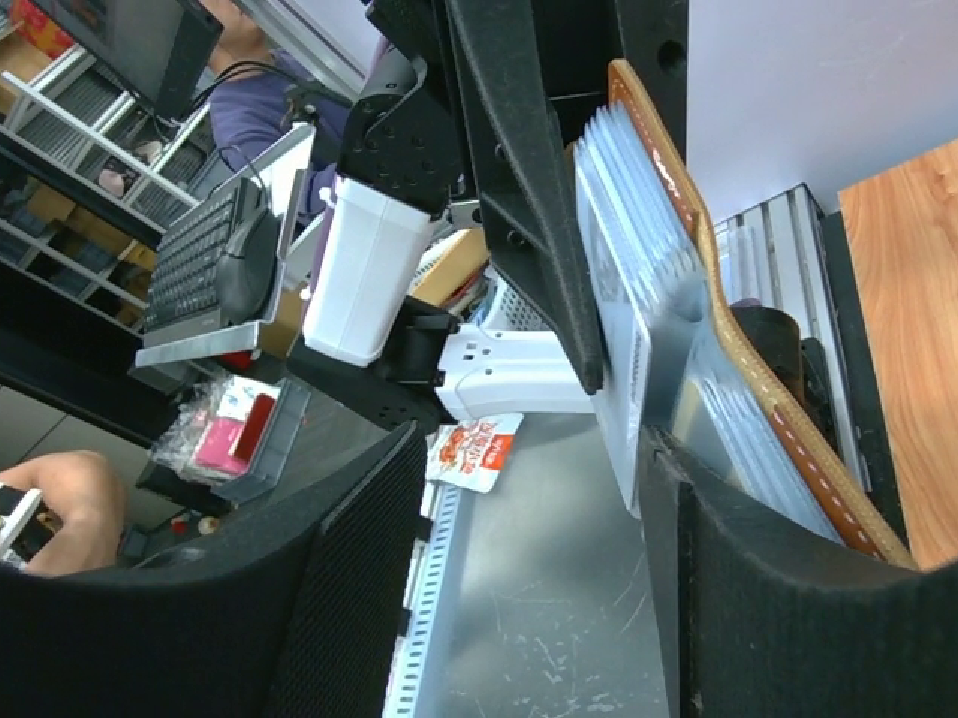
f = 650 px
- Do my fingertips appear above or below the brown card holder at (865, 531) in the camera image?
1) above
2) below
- 1
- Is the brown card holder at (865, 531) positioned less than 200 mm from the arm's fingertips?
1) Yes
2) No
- 1
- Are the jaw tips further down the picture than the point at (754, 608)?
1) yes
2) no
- 2
